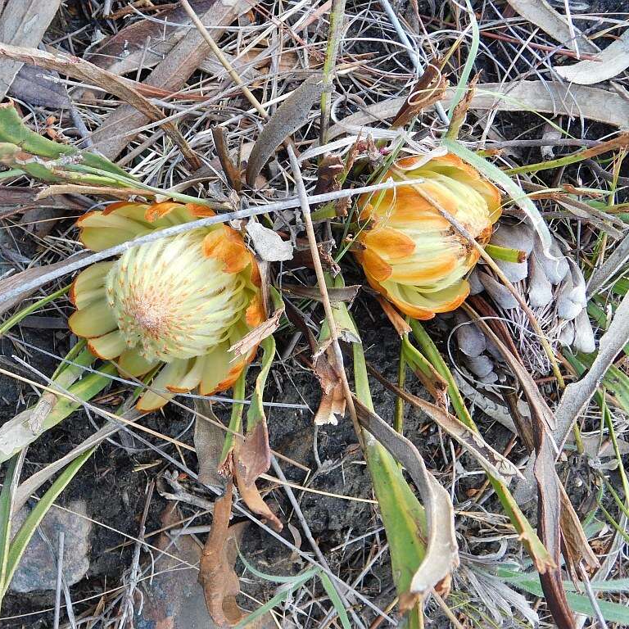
hey which is further back, the green leaf near [495, 483] or the grey rock near [42, 554]
=> The grey rock.
Distance of the protea flower head near [168, 300] from the lens?
=> About 260 mm.
In this photo, does the dry brown leaf near [92, 78] lie less than 500 mm from the point the shot was taken from? True or false?
=> True.
How far would I have to move to get from the grey rock near [42, 554] to the green leaf near [495, 483] in a straight line?
=> About 168 mm.
